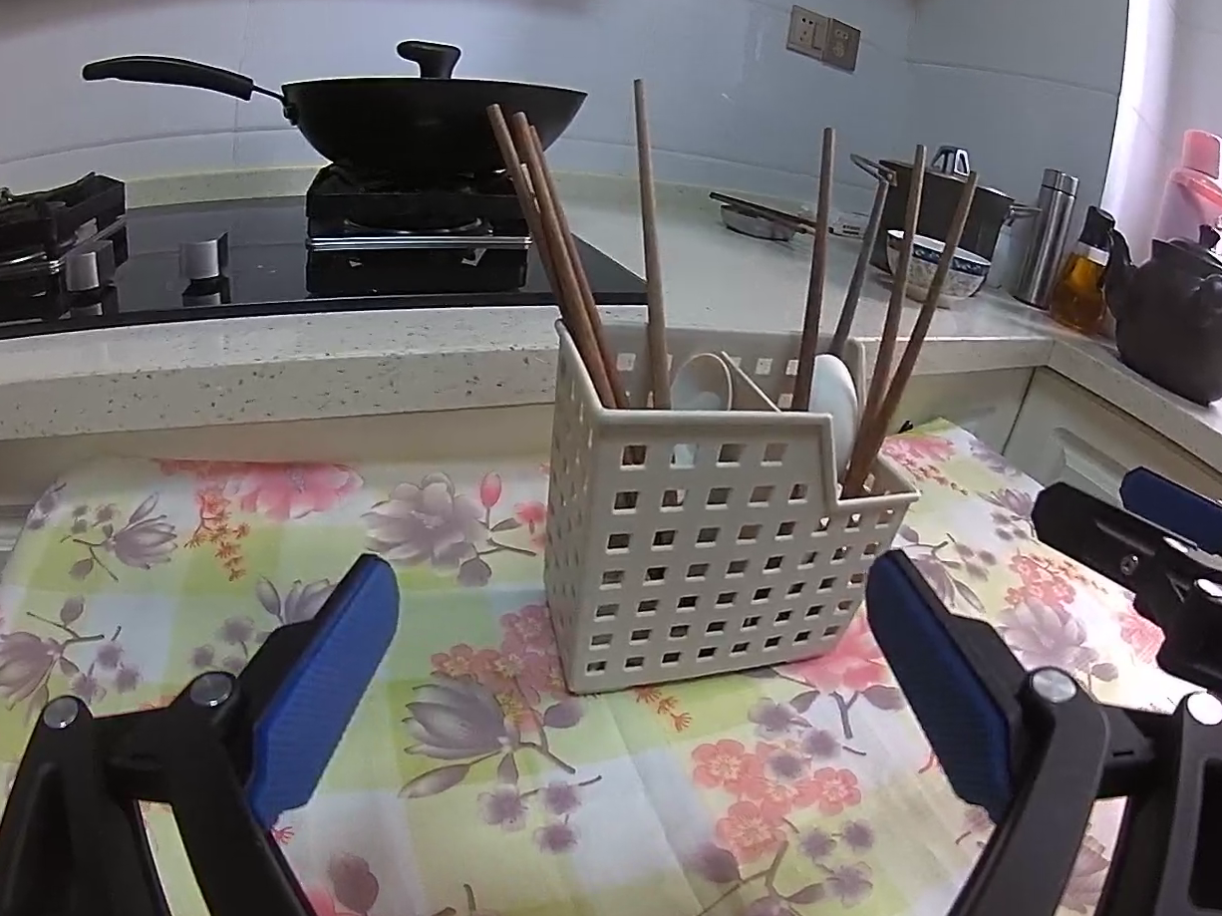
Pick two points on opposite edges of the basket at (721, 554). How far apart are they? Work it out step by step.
Real size ≈ 15.7 cm
Edges: (724, 671), (738, 334)
Size in pixels = √((738 − 724)² + (671 − 334)²) = 337 px
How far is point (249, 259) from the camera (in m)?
0.432
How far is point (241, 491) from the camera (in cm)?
32.6
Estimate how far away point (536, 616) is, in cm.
29.5
